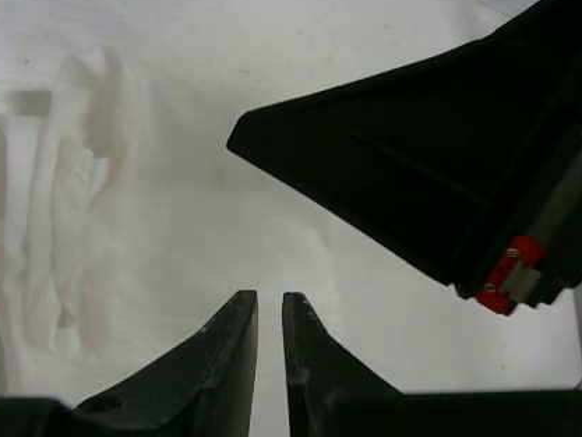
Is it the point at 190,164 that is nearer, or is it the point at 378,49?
the point at 190,164

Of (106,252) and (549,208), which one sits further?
(106,252)

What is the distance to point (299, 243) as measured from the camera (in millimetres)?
302

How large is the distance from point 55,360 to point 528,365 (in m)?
0.462

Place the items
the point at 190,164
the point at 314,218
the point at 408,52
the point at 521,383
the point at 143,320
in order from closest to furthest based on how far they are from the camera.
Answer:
the point at 143,320
the point at 190,164
the point at 314,218
the point at 408,52
the point at 521,383

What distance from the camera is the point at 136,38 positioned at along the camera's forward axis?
0.239 meters

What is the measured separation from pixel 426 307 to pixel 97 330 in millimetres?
254

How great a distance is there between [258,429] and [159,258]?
0.101m

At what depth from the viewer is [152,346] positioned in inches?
8.96

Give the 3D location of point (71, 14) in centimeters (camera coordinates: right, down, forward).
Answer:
(-8.8, -8.1, 21.9)

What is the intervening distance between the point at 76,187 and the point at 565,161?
6.67 inches

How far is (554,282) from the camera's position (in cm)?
13.1

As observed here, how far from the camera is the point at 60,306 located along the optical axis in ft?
0.658

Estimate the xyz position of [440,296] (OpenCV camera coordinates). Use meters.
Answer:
(0.113, 0.059, 0.410)

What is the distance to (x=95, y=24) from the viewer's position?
22.5 centimetres

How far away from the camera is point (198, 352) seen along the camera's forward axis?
97 mm

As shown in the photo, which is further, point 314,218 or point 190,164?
point 314,218

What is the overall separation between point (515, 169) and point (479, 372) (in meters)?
0.351

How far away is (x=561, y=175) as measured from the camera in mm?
129

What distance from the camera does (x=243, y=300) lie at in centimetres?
13.5

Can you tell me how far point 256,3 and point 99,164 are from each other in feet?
0.444

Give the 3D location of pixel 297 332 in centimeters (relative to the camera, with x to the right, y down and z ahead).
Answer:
(0.1, 2.3, 10.7)

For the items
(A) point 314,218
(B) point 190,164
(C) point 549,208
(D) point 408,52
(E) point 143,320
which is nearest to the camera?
(C) point 549,208
